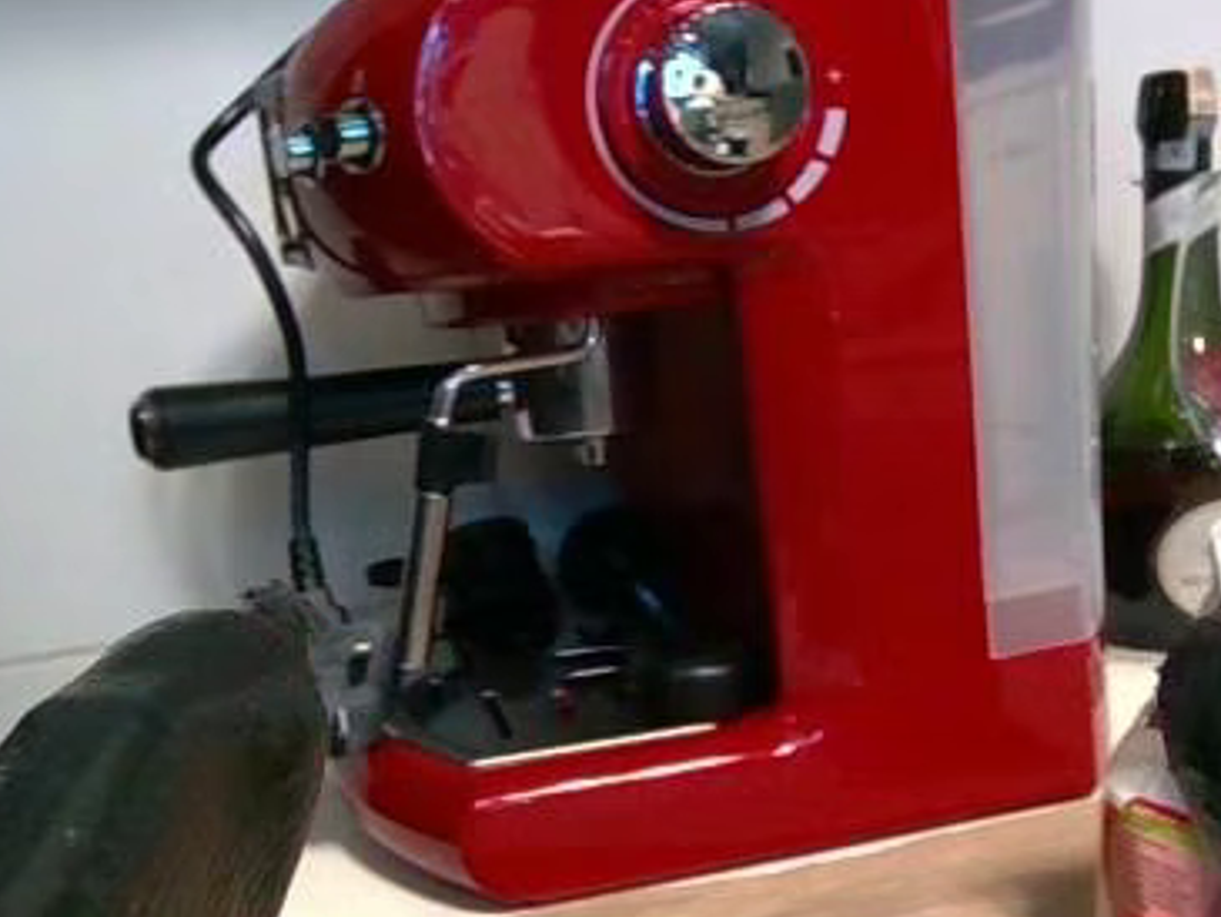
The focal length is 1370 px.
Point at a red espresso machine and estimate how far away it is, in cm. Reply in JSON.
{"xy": [704, 359], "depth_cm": 43.0}
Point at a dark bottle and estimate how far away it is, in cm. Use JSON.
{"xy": [1172, 229], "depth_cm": 57.3}
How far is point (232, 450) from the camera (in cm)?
45.8
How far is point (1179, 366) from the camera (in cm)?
53.1
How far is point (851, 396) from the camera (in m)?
0.402
